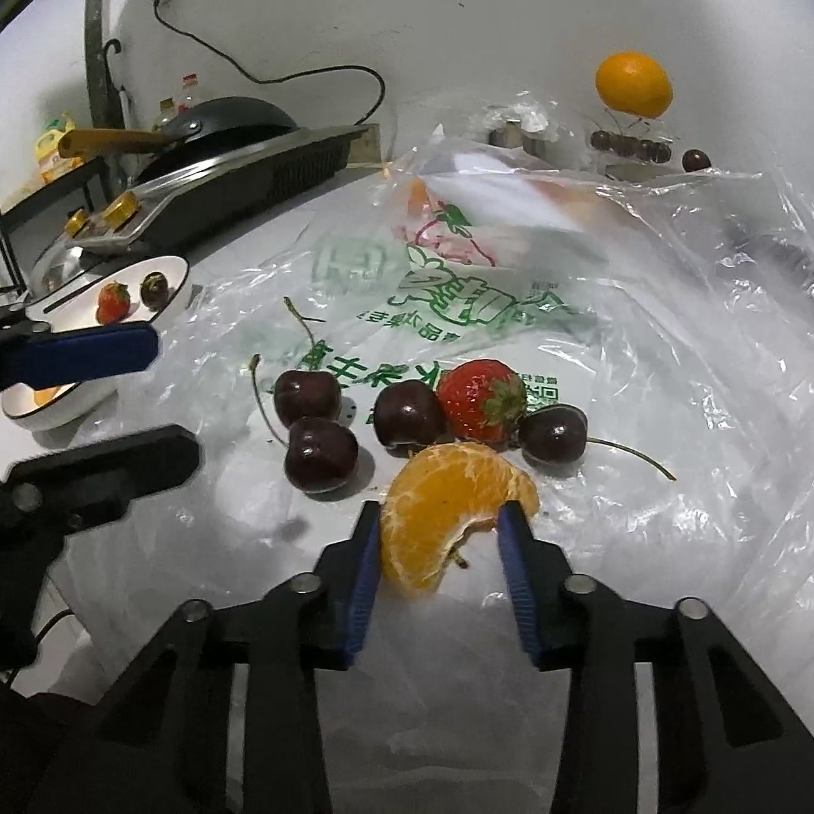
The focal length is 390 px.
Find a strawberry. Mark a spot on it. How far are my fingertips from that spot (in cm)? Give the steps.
Where the fingertips would meet: pixel (444, 515), depth: about 12.9 cm
Strawberry: pixel (483, 397), depth: about 13.6 cm
Ahead = object depth - fingertip depth = 13.6 - 12.9 = 0.7 cm
Right of the fingertips: about 1.4 cm
Down from the fingertips: about -4.1 cm
Total distance = sqrt(ahead^2 + right^2 + down^2) = sqrt(0.7^2 + 1.4^2 + (-4.1)^2) = 4.4 cm
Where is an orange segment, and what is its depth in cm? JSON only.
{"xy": [451, 490], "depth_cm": 11.8}
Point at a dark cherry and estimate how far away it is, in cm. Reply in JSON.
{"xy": [302, 394], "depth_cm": 14.4}
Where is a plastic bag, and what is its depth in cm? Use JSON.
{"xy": [719, 323], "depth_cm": 12.5}
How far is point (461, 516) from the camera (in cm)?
11.8
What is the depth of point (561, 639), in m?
0.065
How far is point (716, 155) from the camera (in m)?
0.379
